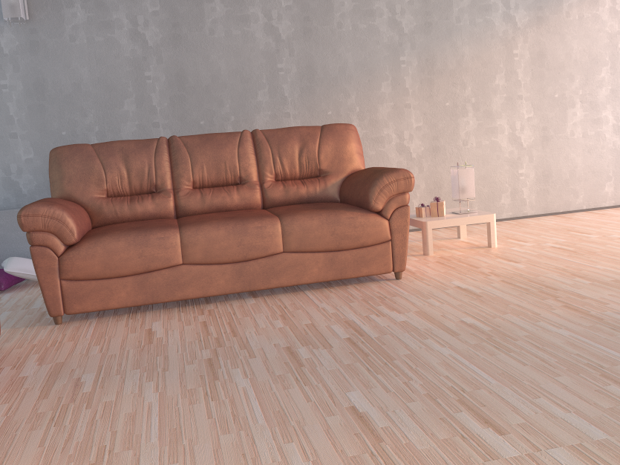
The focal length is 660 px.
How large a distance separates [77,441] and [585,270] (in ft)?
9.48

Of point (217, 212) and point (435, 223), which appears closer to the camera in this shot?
point (217, 212)

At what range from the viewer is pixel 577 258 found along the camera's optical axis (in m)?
4.07

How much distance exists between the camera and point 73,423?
2.20 metres

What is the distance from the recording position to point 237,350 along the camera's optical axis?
2.82 metres

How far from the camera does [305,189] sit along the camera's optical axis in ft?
14.1

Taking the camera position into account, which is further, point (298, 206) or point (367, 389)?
point (298, 206)

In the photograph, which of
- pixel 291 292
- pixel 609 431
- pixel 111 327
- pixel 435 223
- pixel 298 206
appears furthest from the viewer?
pixel 435 223

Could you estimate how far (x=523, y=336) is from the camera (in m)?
2.69

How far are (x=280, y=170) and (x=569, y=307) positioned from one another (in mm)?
2054

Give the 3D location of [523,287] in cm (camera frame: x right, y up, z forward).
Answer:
(112, -29, 348)

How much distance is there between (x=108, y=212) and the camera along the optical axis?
404 centimetres

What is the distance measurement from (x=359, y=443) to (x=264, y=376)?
2.22 feet

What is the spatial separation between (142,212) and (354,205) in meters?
1.32

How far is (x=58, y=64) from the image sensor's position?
4.94 meters

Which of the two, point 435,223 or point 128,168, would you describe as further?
point 435,223

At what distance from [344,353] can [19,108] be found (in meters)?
3.53

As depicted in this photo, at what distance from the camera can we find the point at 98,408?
2.31 meters

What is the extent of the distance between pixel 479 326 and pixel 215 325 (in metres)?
1.25

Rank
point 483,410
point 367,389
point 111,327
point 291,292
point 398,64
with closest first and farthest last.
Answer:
point 483,410
point 367,389
point 111,327
point 291,292
point 398,64

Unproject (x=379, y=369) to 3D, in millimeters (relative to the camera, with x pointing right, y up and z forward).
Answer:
(256, -507, 2456)

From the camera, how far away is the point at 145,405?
7.54 feet

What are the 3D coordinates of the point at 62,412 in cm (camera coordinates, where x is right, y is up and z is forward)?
(-86, -62, 229)
